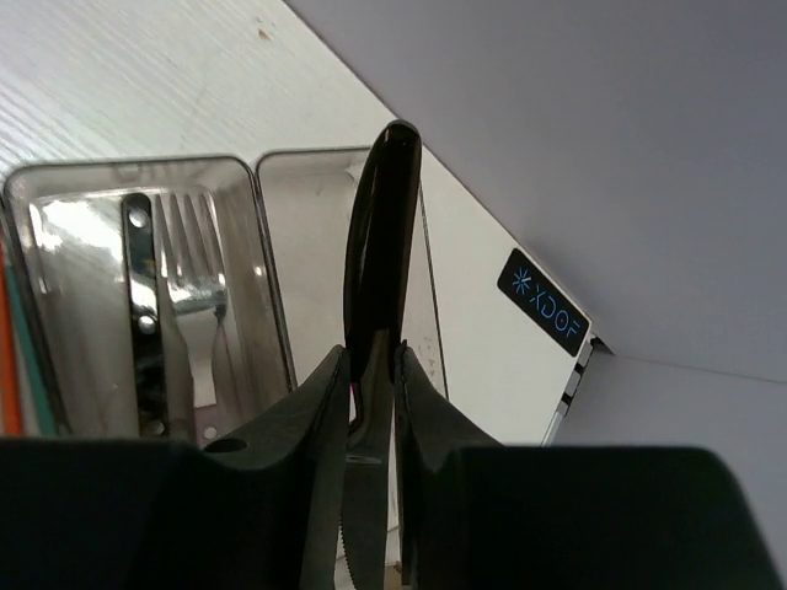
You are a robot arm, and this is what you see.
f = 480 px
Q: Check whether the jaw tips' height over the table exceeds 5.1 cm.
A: Yes
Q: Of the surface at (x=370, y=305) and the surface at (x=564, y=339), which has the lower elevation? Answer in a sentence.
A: Of the surface at (x=370, y=305) and the surface at (x=564, y=339), the surface at (x=564, y=339) is lower.
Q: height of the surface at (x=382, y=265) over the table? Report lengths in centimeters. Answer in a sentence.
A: The surface at (x=382, y=265) is 13.6 cm above the table.
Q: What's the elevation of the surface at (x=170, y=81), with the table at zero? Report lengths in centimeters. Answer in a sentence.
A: The surface at (x=170, y=81) is 0.0 cm above the table.
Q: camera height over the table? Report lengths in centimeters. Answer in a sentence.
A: The camera is 24.4 cm above the table.
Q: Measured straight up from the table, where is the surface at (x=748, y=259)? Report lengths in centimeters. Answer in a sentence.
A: Measured up from the table, the surface at (x=748, y=259) is at 13.6 cm.
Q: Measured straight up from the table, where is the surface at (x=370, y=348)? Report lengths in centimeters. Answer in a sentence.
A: The surface at (x=370, y=348) is 12.4 cm above the table.
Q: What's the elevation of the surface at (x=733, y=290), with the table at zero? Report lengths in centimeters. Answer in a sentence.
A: Measured up from the table, the surface at (x=733, y=290) is at 11.9 cm.
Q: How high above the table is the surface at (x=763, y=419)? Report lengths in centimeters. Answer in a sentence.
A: Relative to the table, the height of the surface at (x=763, y=419) is 11.4 cm.
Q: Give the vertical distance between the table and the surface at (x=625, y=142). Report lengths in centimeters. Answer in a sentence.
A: Relative to the table, the height of the surface at (x=625, y=142) is 11.2 cm.
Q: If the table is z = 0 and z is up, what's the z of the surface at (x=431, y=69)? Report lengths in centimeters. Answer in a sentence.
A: Relative to the table, the height of the surface at (x=431, y=69) is 4.5 cm.
